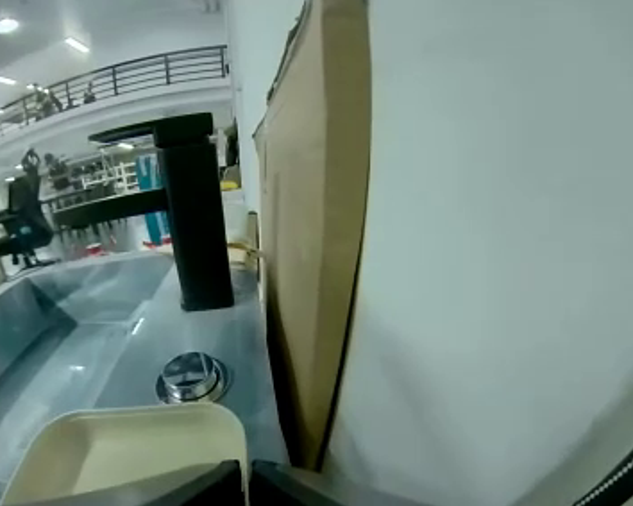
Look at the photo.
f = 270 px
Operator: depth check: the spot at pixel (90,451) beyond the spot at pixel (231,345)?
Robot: No
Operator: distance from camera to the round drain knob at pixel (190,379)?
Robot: Approx. 5.5 in
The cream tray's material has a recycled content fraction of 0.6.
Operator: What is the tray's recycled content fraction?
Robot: 0.6
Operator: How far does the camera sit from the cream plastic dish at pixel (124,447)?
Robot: Approx. 3.7 in
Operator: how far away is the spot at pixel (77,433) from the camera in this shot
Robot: Approx. 3.4 in
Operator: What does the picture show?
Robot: A black faucet at a grey sink, with a cream tray in front and a cardboard piece leaning against a pale wall.
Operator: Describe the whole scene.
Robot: A grey sink with a black faucet and a round shiny metal knob sits beside a pale wall, with a cream tray at the near edge and dark gripper tips at the bottom. A tall piece of brown cardboard stands against the wall. Behind is a large bright indoor space with a dark chair, shelving and an upper level with a black railing.
